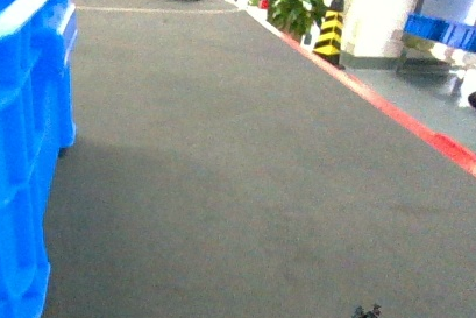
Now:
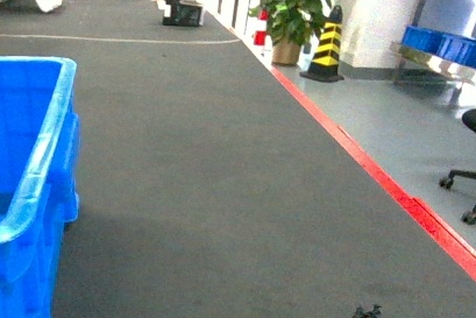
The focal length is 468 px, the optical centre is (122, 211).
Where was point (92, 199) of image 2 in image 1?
[91, 131]
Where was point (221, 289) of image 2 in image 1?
[234, 209]
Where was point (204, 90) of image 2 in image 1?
[207, 47]
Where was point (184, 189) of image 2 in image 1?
[189, 125]
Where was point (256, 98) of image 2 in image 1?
[262, 54]
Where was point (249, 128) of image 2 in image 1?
[256, 78]
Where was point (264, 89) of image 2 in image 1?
[270, 46]
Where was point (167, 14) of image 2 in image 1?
out of view
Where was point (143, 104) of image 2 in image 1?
[144, 58]
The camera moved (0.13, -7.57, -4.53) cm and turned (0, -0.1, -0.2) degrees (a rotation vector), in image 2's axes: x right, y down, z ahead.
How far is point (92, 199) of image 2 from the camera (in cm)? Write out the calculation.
Same point in image 1: (91, 131)
Lens distortion: small
Without the rotation = (91, 131) rotated by (0, 0.1, 0.2) degrees = (92, 131)
Parallax in y = 131 − 199 = -68 px
Pixels from centre = 131 − 211 = -80 px
Depth = (focal length × move down − pixels from centre × move ahead) ÷ parallax = (468 × (-7.57) − (-80) × (-4.53)) ÷ (-68) = (-3542.76 − 362.4) ÷ (-68) = -3905.16 ÷ (-68) = 57.4 cm
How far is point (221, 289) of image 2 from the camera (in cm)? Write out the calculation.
Same point in image 1: (234, 209)
Lens distortion: small
Without the rotation = (234, 209) rotated by (0, 0.1, 0.2) degrees = (235, 209)
Parallax in y = 209 − 289 = -80 px
Pixels from centre = 209 − 211 = -2 px
Depth = (focal length × move down − pixels from centre × move ahead) ÷ parallax = (468 × (-7.57) − (-2) × (-4.53)) ÷ (-80) = (-3542.76 − 9.06) ÷ (-80) = -3551.82 ÷ (-80) = 44.4 cm
